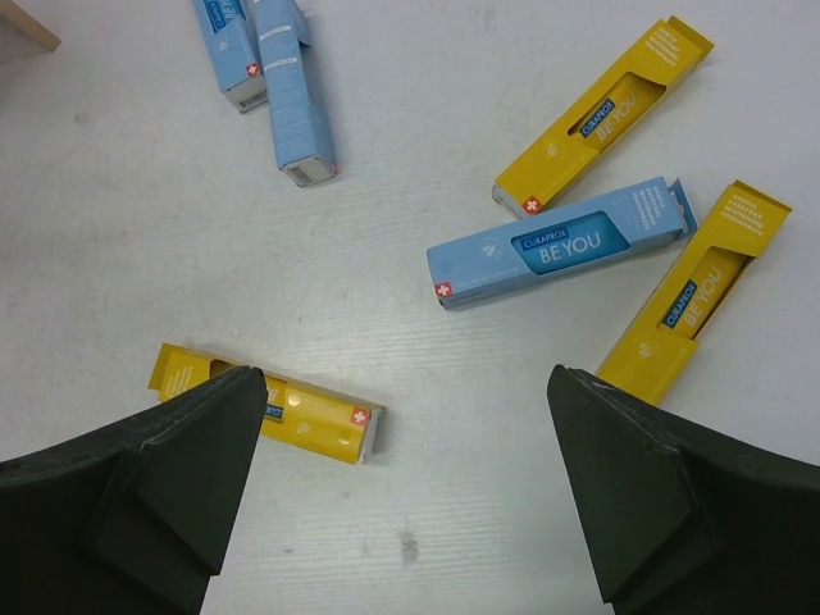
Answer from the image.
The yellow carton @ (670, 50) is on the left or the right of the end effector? right
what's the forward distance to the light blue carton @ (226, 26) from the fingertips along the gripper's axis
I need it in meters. 0.360 m from the fingertips.
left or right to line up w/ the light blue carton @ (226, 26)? Left.
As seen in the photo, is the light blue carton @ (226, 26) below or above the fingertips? In the photo, the light blue carton @ (226, 26) is above the fingertips.
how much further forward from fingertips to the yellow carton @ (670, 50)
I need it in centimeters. Still 25.8 cm.
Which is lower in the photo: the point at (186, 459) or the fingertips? The point at (186, 459) is lower in the photo.
